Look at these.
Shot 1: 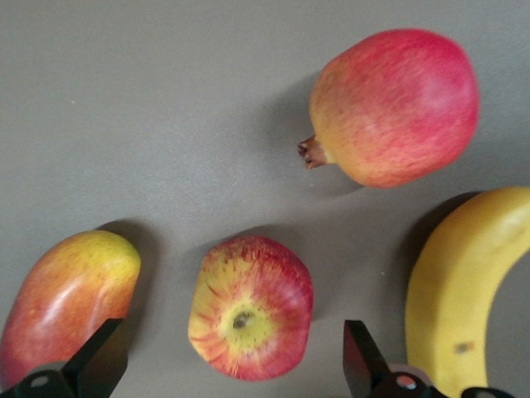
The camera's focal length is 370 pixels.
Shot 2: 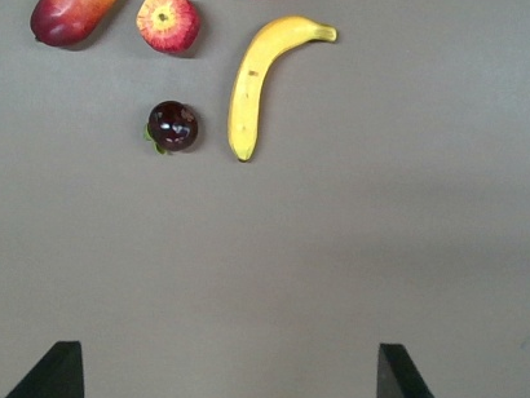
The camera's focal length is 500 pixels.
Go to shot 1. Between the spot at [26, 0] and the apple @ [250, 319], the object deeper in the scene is the spot at [26, 0].
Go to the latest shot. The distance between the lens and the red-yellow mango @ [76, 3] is fifty-six centimetres.
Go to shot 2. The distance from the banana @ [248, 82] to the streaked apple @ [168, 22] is eleven centimetres.
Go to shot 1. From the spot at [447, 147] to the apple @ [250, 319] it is twelve centimetres.
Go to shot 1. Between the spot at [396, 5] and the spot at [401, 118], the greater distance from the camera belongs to the spot at [396, 5].
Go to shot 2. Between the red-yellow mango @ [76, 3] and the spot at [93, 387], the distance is fifty centimetres.
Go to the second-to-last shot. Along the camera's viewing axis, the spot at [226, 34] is twenty-two centimetres out.
